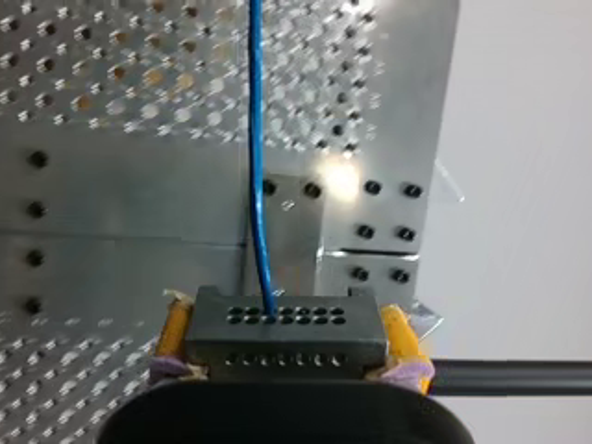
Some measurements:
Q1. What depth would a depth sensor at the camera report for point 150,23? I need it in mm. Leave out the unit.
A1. 333

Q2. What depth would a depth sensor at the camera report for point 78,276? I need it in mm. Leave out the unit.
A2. 348

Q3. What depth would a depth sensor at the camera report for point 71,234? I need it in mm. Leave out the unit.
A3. 344

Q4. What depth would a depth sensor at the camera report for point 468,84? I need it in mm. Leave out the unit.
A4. 402

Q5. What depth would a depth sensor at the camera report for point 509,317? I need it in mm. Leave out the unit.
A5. 450

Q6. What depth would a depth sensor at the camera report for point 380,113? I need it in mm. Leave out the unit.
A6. 371

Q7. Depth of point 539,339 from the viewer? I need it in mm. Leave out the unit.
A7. 462

